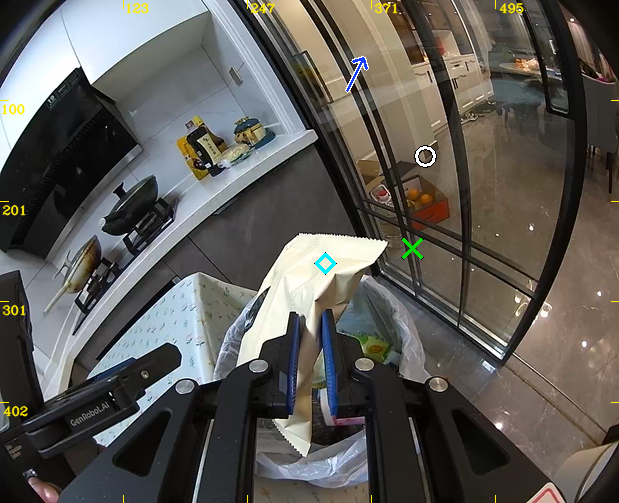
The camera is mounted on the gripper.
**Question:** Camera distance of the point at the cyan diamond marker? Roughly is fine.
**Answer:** About 136 millimetres.

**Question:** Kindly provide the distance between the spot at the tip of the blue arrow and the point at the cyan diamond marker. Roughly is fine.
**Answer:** About 521 millimetres.

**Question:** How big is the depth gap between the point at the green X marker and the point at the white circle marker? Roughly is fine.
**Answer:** About 336 millimetres.

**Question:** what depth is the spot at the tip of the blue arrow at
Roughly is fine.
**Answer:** About 379 millimetres.

